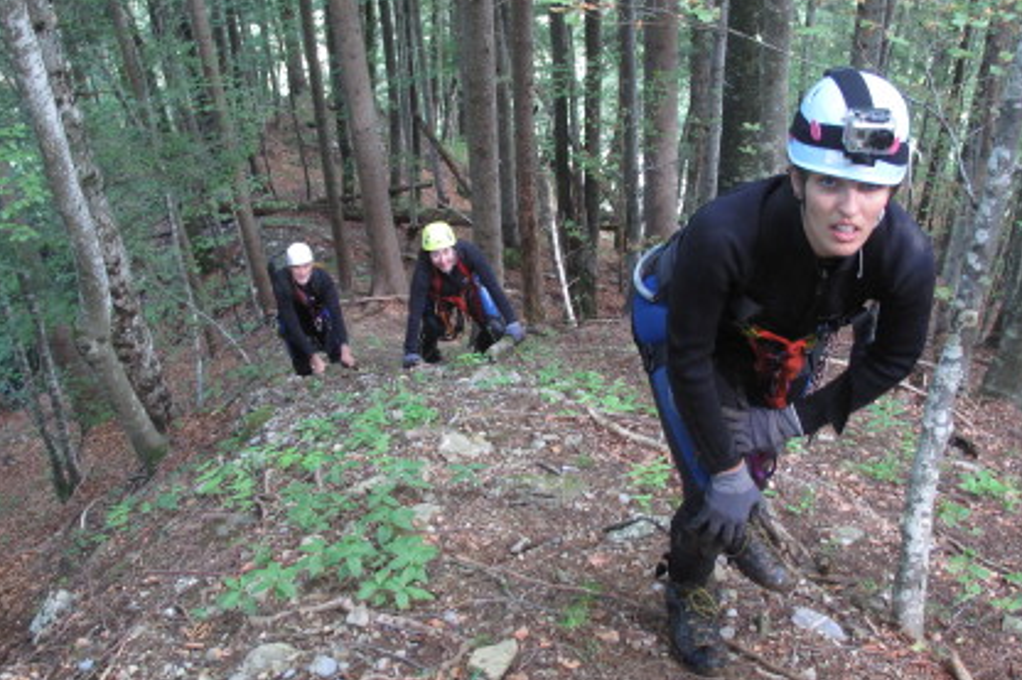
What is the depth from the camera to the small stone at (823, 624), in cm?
395.5
